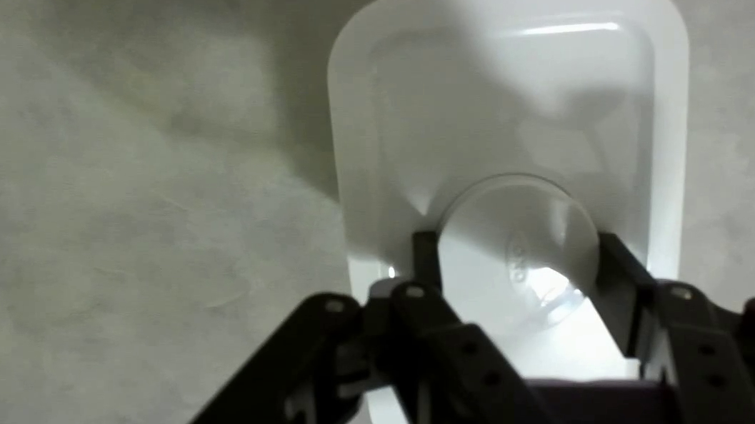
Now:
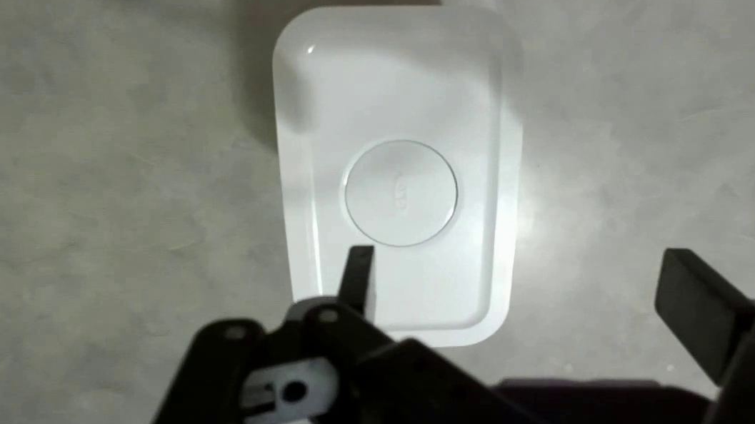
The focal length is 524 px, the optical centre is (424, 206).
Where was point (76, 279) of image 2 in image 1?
[102, 344]
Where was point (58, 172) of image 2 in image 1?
[81, 221]
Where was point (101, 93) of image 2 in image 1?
[127, 128]
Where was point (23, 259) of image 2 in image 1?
[44, 323]
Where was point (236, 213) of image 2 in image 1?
[283, 261]
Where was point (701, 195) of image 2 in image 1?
out of view
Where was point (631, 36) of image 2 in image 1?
out of view
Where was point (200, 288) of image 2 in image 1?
[243, 351]
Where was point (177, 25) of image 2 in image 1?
[213, 44]
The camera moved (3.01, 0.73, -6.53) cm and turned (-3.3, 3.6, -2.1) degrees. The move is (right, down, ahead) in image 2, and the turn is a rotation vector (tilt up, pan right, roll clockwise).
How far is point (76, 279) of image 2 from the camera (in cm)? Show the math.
Match in image 1: (102, 344)
Lens distortion: small
Without the rotation = (102, 344) rotated by (3.3, -3.6, 2.1) degrees = (55, 304)
Disparity in y = 304 − 279 = 25 px
Pixels from centre = 304 − 206 = 98 px
Depth = (focal length × move down − pixels from centre × move ahead) / disparity = (524 × 0.73 − 98 × (-6.53)) / 25 = (382.52 − (-639.94)) / 25 = 1022.46 / 25 = 40.9 cm
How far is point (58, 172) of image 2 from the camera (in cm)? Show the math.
Match in image 1: (81, 221)
Lens distortion: small
Without the rotation = (81, 221) rotated by (3.3, -3.6, 2.1) degrees = (32, 177)
Disparity in x = 32 − 58 = -26 px
Pixels from centre = 32 − 424 = -392 px
Depth = (focal length × move right − pixels from centre × move ahead) / disparity = (524 × 3.01 − (-392) × (-6.53)) / (-26) = (1577.24 − 2559.76) / (-26) = -982.52 / (-26) = 37.8 cm
